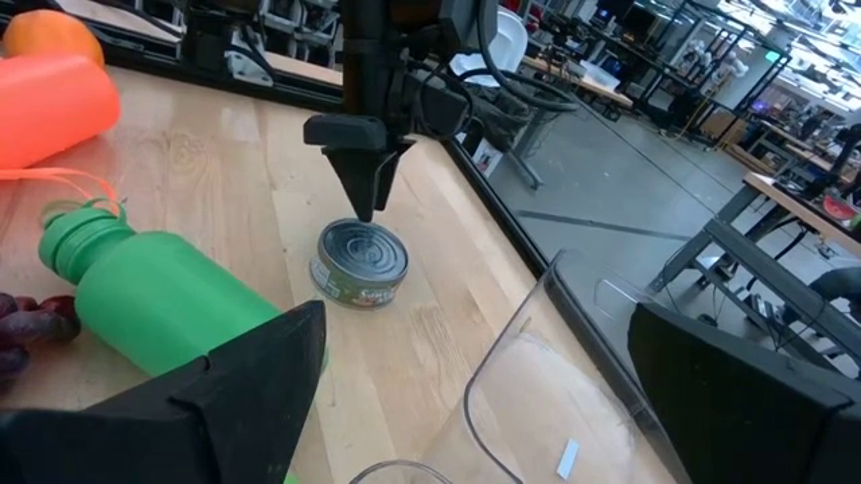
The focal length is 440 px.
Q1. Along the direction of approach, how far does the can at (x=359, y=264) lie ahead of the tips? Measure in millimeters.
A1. approximately 247 mm

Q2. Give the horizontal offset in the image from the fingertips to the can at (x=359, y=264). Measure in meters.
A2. 0.075 m left

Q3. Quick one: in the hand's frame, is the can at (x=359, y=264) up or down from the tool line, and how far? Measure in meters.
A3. 0.092 m down

